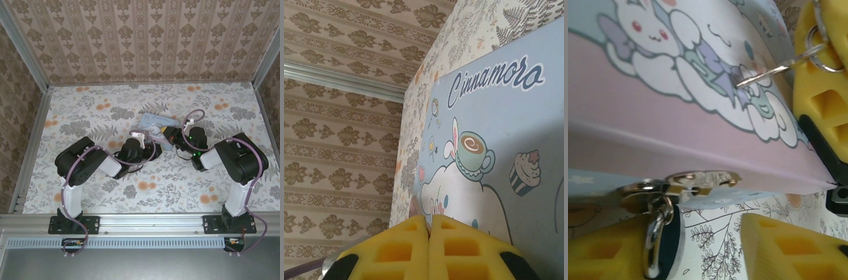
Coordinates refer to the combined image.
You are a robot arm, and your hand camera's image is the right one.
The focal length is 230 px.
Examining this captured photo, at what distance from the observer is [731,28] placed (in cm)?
7.2

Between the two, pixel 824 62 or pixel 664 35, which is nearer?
pixel 664 35

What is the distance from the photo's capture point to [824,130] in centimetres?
8.8

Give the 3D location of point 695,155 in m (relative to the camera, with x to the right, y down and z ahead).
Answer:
(-0.002, 0.003, 0.041)

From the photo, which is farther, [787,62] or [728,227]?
[728,227]

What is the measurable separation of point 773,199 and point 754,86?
0.548ft

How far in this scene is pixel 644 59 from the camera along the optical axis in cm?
4.0

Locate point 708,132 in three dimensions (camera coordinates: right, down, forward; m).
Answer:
(0.000, -0.002, 0.046)

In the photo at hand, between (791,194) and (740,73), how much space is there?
0.700ft

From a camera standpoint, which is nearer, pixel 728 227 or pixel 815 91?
pixel 815 91

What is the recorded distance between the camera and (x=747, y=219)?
0.084 metres

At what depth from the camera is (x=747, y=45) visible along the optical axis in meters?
0.075

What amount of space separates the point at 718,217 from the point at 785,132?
0.301 ft

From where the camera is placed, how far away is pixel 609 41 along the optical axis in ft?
0.118

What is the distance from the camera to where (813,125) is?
0.088 metres

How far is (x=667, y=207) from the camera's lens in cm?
6.6
